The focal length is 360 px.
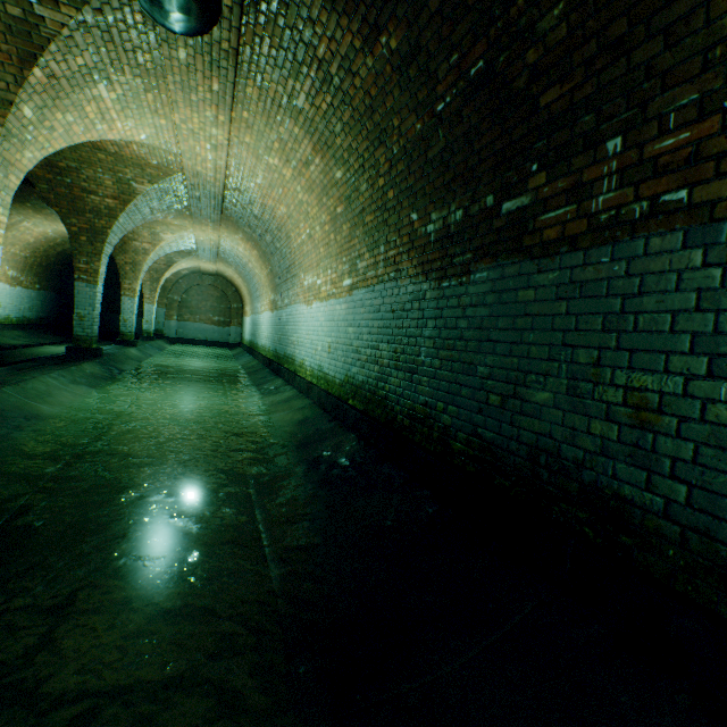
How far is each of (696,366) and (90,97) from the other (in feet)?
23.0

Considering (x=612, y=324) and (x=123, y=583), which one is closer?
(x=612, y=324)

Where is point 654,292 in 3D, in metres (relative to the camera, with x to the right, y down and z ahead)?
(1.38, -0.34, 1.72)

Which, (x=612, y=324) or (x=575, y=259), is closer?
(x=612, y=324)

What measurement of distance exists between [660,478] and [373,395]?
3139 millimetres

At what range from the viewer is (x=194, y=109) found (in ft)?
17.6

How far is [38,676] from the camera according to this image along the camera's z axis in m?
1.60

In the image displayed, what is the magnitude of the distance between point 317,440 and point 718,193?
417 centimetres

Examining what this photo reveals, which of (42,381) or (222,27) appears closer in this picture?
(222,27)

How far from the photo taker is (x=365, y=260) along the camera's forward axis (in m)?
5.00

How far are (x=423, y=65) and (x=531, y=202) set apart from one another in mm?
1668

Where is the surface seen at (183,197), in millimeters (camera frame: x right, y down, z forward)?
(-4655, -4303, 9398)

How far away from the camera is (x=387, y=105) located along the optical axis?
361 cm

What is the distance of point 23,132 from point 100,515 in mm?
4884

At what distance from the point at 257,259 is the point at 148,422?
28.2 feet

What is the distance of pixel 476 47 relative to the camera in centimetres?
257

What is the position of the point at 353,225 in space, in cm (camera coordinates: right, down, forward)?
(-14, -200, 527)

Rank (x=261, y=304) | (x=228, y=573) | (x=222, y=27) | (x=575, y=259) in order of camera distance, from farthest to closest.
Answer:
(x=261, y=304)
(x=222, y=27)
(x=228, y=573)
(x=575, y=259)

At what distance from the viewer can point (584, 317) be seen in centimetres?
203

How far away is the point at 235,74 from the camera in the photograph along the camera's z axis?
452cm

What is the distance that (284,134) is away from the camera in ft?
17.9

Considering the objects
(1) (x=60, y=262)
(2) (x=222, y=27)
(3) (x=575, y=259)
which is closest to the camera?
(3) (x=575, y=259)

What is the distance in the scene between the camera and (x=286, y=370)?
9.03 meters
